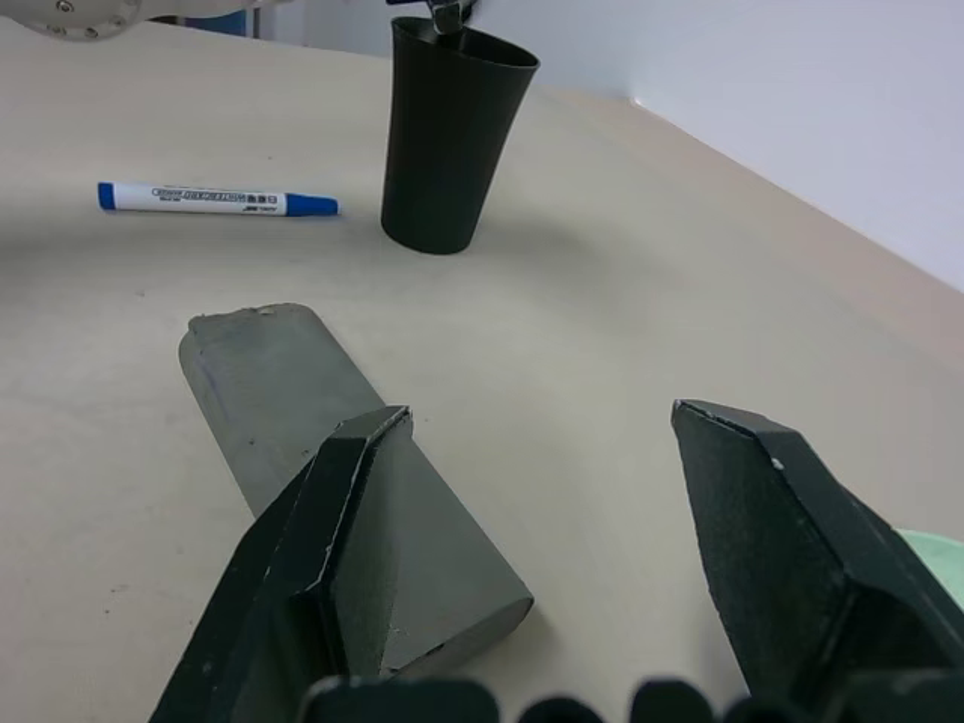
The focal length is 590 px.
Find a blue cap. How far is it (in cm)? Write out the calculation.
Position in the image: (298, 204)
Opposite edges: (286, 204), (338, 204)
Apparent size = 338 - 286 = 52 px
Actual size ≈ 3.0 cm
Depth = focal length · actual size / apparent size = 590 · 3.0 / 52 = 34.0 cm
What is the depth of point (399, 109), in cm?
30.8
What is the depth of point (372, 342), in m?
0.270
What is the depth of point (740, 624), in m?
0.077
